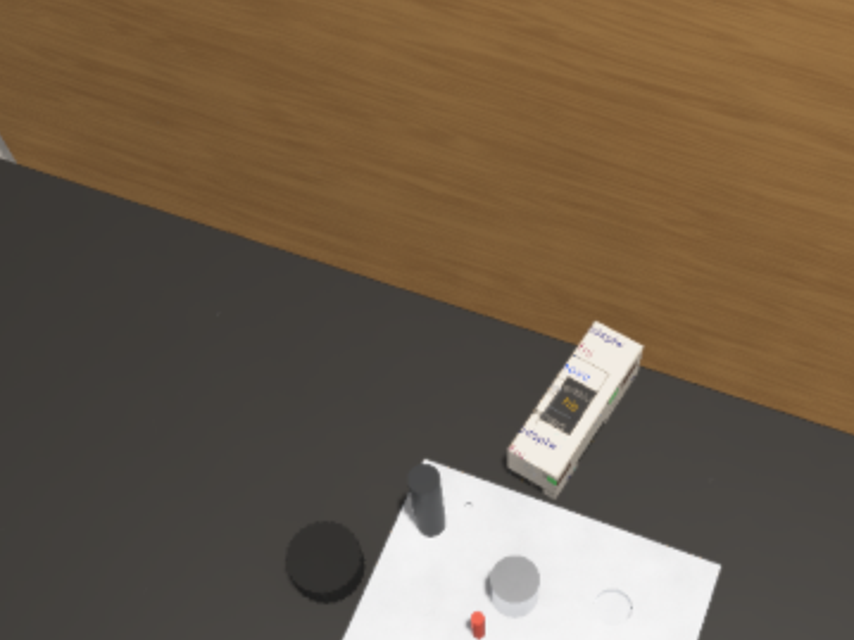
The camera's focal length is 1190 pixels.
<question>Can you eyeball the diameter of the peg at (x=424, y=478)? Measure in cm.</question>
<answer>~1.5 centimeters.</answer>
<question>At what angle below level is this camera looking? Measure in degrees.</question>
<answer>~60 deg.</answer>
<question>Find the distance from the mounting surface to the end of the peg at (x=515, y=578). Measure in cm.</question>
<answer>~2.5 centimeters.</answer>
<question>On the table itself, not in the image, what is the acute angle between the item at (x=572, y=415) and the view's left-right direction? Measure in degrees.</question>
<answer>~56 deg.</answer>
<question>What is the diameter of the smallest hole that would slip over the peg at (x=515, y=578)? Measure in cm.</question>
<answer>~2.3 centimeters.</answer>
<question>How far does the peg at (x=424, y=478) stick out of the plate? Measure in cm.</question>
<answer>~5.7 centimeters.</answer>
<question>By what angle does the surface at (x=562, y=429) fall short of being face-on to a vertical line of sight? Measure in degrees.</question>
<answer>~0 deg.</answer>
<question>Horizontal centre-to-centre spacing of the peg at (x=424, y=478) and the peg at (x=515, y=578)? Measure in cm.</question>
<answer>~5.4 centimeters.</answer>
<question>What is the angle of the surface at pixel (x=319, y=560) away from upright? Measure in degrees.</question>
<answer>~90 deg.</answer>
